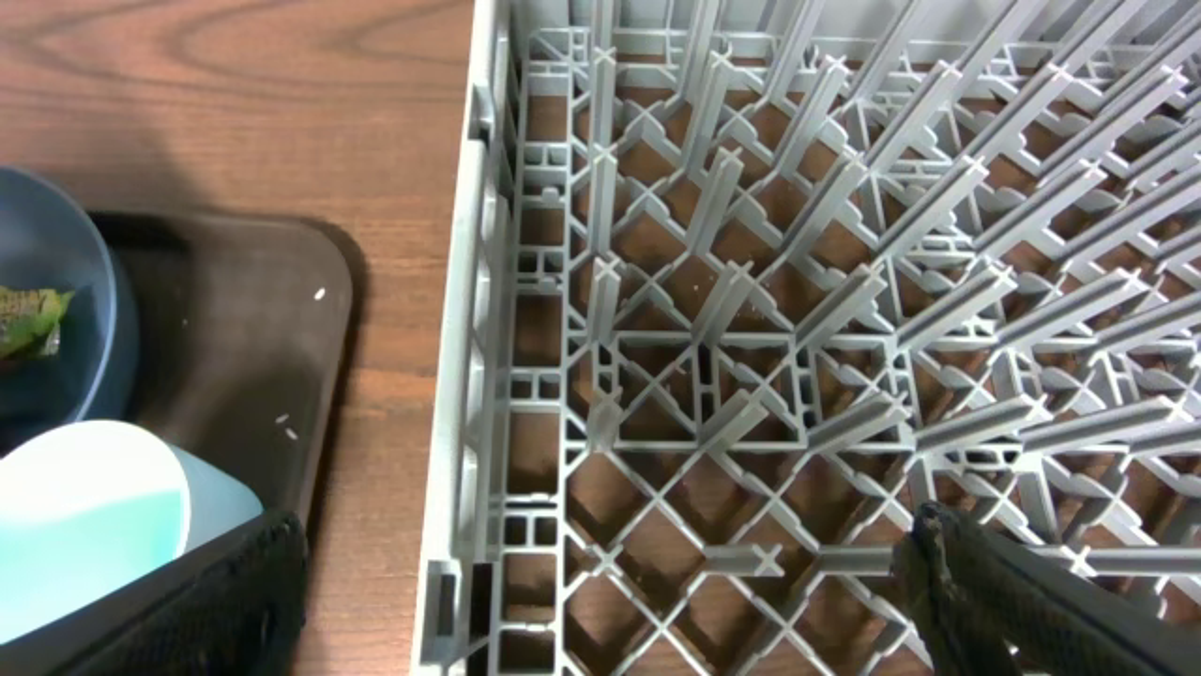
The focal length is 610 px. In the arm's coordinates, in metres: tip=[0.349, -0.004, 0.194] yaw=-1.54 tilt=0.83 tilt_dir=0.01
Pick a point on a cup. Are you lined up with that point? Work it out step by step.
Cup: pixel (115, 500)
Going straight down, the gripper lands at: (583, 579)
Gap right in the picture ≈ -0.179 m
Gap up in the picture ≈ 0.025 m
Picture right, in the arm's axes = (cos(yaw), sin(yaw)) = (cos(-1.54), sin(-1.54)) = (0.031, -1.000)
Picture up, in the arm's axes = (-sin(yaw), cos(yaw)) = (1.000, 0.031)
Move = gap right × picture right + gap up × picture up = -0.179 × (0.031, -1.000) + 0.025 × (1.000, 0.031) = (0.019, 0.180) m
Target = tip + move = (0.349, -0.004) + (0.019, 0.180) = (0.368, 0.176) m
Distance to move = √(0.019² + 0.180²) = 0.181 m
Lined up (within 0.02 m)? 0.181 ≥ 0.02, so no
